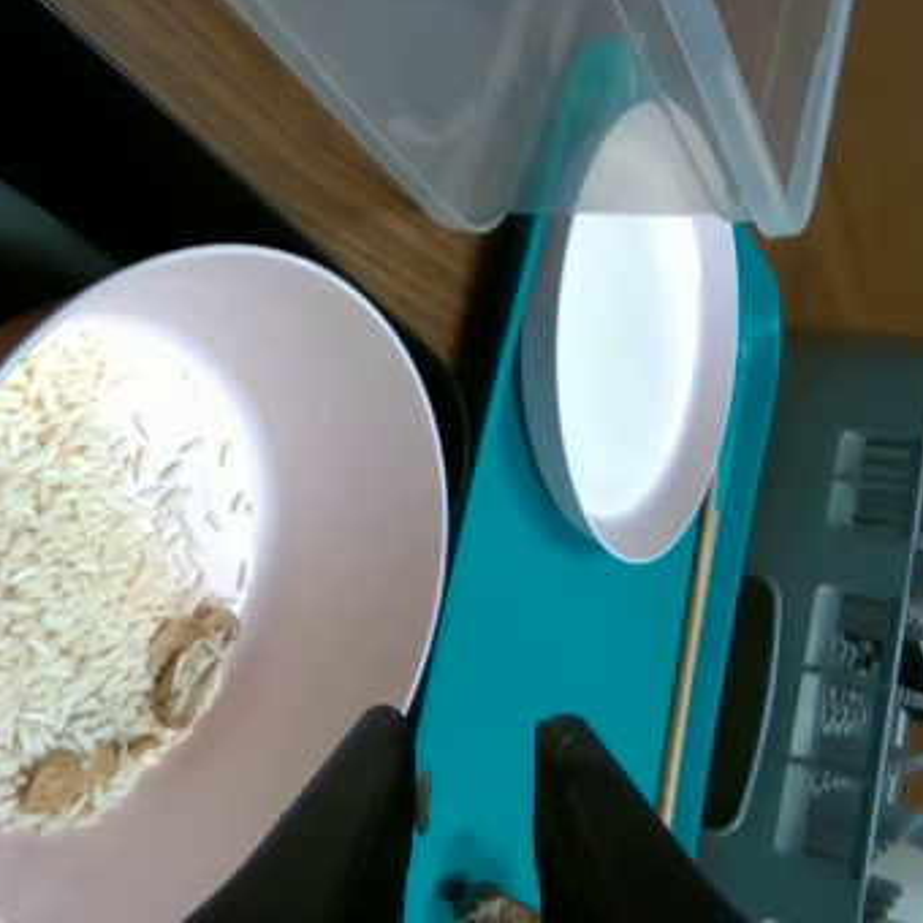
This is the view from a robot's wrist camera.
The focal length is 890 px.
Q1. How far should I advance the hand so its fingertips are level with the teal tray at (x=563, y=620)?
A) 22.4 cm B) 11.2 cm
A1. A)

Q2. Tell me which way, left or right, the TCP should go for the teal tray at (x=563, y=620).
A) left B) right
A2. B)

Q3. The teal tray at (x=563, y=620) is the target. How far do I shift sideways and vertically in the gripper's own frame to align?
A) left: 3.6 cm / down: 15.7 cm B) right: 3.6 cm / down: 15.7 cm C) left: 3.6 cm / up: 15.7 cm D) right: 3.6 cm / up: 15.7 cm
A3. B)

